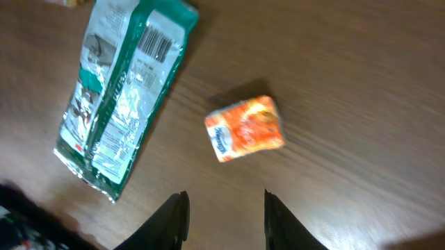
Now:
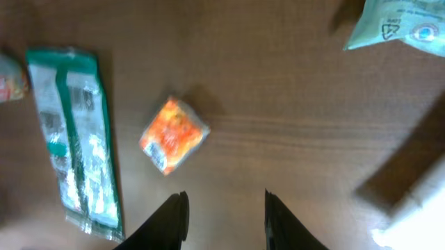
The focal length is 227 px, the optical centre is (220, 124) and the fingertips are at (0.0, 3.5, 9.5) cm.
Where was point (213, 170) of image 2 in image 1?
[264, 175]
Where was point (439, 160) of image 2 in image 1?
out of view
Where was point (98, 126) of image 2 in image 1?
[158, 79]
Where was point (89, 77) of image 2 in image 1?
[178, 28]
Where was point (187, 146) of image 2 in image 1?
[261, 146]
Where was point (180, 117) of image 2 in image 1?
[270, 117]
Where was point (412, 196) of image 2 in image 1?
out of view
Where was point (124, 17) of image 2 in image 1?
out of view
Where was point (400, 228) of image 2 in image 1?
out of view
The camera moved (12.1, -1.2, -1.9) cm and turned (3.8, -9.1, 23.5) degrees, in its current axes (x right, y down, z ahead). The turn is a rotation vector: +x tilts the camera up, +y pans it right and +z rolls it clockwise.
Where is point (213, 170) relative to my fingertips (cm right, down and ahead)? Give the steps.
In image 1: (264, 175)
Lens distortion: small
Corrected for the turn = (264, 175) rotated by (-3.8, 9.1, -23.5) degrees = (324, 163)
Shift in x = 324 − 213 = 111 px
Pixels from centre = 324 − 220 = 104 px
Depth = (focal length × move right − pixels from centre × move ahead) ÷ shift = (227 × 12.1 − 104 × (-1.9)) ÷ 111 = (2746.7 − (-197.6)) ÷ 111 = 2944.3 ÷ 111 = 26.5 cm
Right of the camera = (x − centre x) × depth ÷ focal length = (213 − 220) × 26.5 ÷ 227 = -0.8 cm
Down from the camera = (y − centre y) × depth ÷ focal length = (170 − 124) × 26.5 ÷ 227 = 5.4 cm
From the fingertips = (right, down, depth) − fingertips = (-0.8, 5.4, 26.5) − (0.0, 3.5, 9.5) = (-0.8, 1.9, 17.0) cm
Would the fingertips close on that exact spot? no
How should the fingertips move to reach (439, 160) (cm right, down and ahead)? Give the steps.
In image 1: out of view, so can't triangulate
Depth ≈ 18.1 cm
Right of the camera ≈ 17.7 cm
Down from the camera ≈ 3.0 cm
From the fingertips = (right, down, depth) − fingertips = (17.7, 3.0, 18.1) − (0.0, 3.5, 9.5) = (17.7, -0.5, 8.6) cm
Would the fingertips close on that exact spot? no
